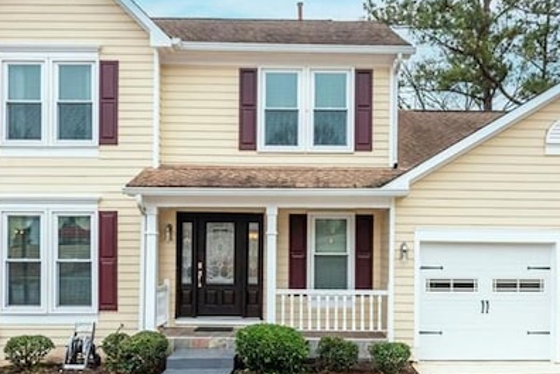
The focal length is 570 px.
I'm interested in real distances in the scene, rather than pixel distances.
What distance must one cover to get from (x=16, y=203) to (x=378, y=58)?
7078mm

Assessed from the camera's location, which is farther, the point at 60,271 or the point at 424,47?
the point at 424,47

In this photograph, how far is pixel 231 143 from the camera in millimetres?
10819

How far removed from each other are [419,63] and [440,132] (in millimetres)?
7134

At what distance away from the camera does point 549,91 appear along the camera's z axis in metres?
9.14

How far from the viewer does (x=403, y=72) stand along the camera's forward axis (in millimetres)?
19063

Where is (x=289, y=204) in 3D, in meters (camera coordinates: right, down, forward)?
(0.17, 0.30, 9.69)

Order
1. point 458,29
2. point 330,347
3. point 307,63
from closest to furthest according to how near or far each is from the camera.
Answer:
point 330,347, point 307,63, point 458,29

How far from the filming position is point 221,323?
1041cm

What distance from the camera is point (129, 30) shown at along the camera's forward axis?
10.2m

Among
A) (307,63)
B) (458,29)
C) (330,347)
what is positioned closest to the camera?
(330,347)

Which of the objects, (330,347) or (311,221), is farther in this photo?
(311,221)

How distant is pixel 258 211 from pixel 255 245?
26.4 inches

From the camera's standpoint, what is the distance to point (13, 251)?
10.4 metres

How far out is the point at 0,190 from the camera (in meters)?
10.3

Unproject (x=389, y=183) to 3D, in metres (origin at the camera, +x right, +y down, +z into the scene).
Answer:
(1.82, -0.06, 9.28)

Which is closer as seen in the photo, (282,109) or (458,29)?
(282,109)

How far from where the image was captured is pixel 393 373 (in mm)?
8770

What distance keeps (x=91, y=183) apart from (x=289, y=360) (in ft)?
15.5

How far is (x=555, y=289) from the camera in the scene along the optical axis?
9.46 m

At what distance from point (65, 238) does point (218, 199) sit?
2954 mm

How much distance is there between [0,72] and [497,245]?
924 cm

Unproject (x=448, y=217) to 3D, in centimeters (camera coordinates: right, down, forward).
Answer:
(288, 52, 951)
